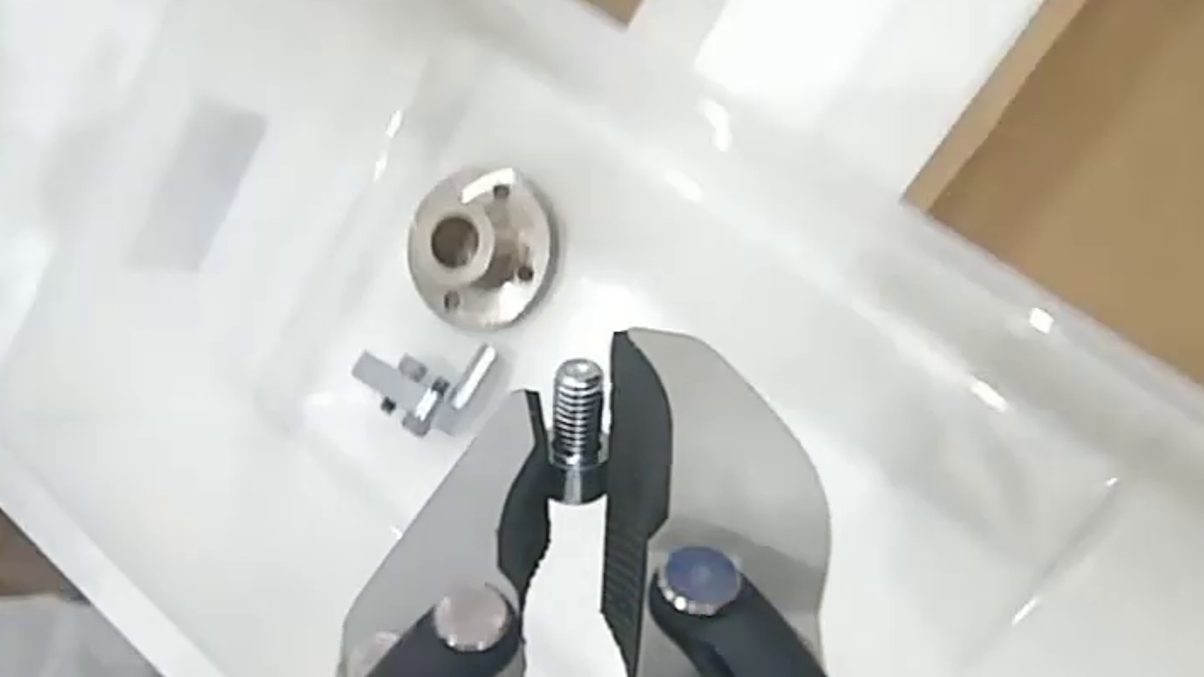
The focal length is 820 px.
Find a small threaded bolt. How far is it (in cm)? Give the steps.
Pixel: (577, 434)
Edges: (574, 504), (578, 358)
Apparent span = sqrt((578 - 574)^2 + (504 - 358)^2) = 146 px
True span: about 2.1 cm
Depth = focal length * true span / apparent span = 820 * 2.1 / 146 = 11.8 cm
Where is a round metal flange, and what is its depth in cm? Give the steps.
Pixel: (480, 242)
Edges: (483, 167), (483, 334)
Apparent span = 334 - 167 = 167 px
True span: about 5.8 cm
Depth = focal length * true span / apparent span = 820 * 5.8 / 167 = 28.5 cm
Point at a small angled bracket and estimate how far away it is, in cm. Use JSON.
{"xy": [422, 390], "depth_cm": 28.6}
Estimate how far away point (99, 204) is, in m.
0.24
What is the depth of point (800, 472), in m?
0.10
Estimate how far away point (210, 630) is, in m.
0.34
